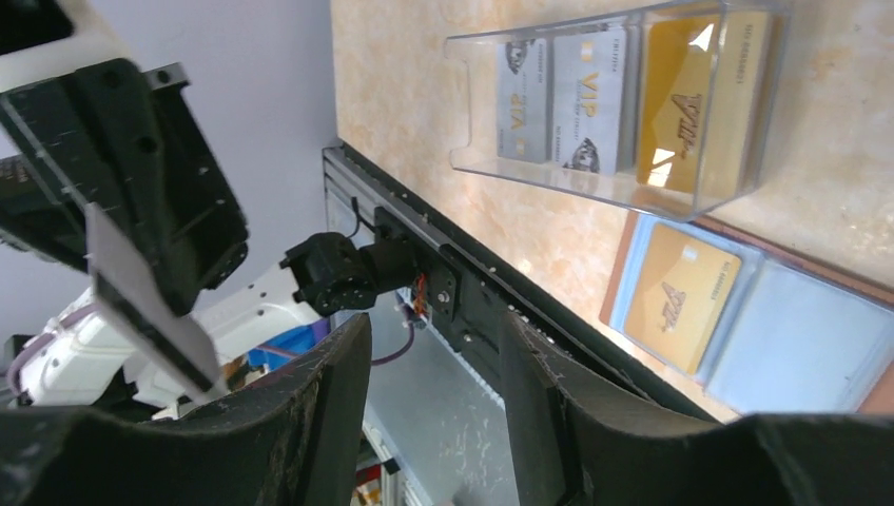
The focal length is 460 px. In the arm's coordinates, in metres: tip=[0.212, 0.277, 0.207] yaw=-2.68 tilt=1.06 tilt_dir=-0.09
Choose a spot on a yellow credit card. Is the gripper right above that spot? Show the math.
Yellow credit card: at (691, 271)
Going straight down, the gripper lands at: (733, 219)
Offset right in the picture ≈ -0.012 m
Offset up in the picture ≈ -0.034 m
Picture right, in the arm's axes = (cos(yaw), sin(yaw)) = (cos(-2.68), sin(-2.68)) = (-0.895, -0.445)
Picture up, in the arm's axes = (-sin(yaw), cos(yaw)) = (0.445, -0.895)
Move = offset right × picture right + offset up × picture up = -0.012 × (-0.895, -0.445) + (-0.034) × (0.445, -0.895) = (-0.004, 0.036) m
Goal = tip + move = (0.212, 0.277) + (-0.004, 0.036) = (0.208, 0.313) m
Distance to move = √((-0.004)² + 0.036²) = 0.036 m
Lined up (within 0.02 m)? 0.036 ≥ 0.02, so no
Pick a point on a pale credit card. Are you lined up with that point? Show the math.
Pale credit card: at (523, 55)
Going straight down, the gripper lands at: (733, 219)
Offset right in the picture ≈ -0.154 m
Offset up in the picture ≈ 0.085 m
Picture right, in the arm's axes = (cos(yaw), sin(yaw)) = (cos(-2.68), sin(-2.68)) = (-0.895, -0.445)
Picture up, in the arm's axes = (-sin(yaw), cos(yaw)) = (0.445, -0.895)
Move = offset right × picture right + offset up × picture up = -0.154 × (-0.895, -0.445) + 0.085 × (0.445, -0.895) = (0.176, -0.008) m
Goal = tip + move = (0.212, 0.277) + (0.176, -0.008) = (0.388, 0.269) m
Distance to move = √(0.176² + (-0.008)²) = 0.176 m
Lined up (within 0.02 m)? 0.176 ≥ 0.02, so no
